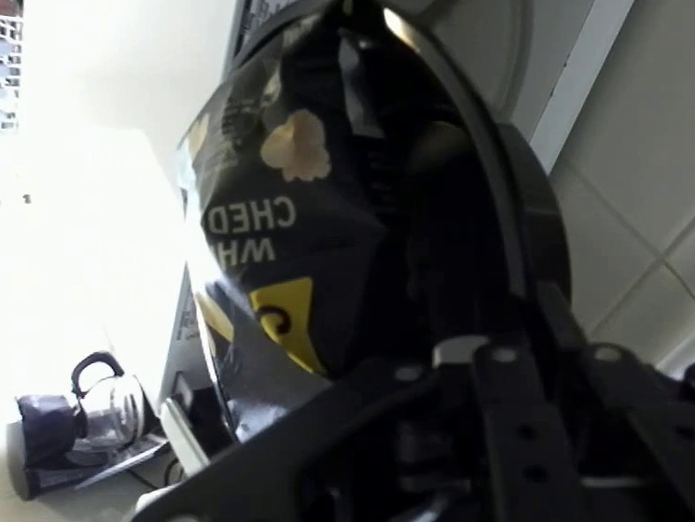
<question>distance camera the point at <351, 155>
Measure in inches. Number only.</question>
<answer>6.8</answer>
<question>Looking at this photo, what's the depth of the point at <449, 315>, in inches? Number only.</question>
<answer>6.4</answer>
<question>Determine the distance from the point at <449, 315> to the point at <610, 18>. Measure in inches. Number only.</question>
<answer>15.2</answer>
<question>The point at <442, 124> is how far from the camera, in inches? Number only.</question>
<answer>6.6</answer>
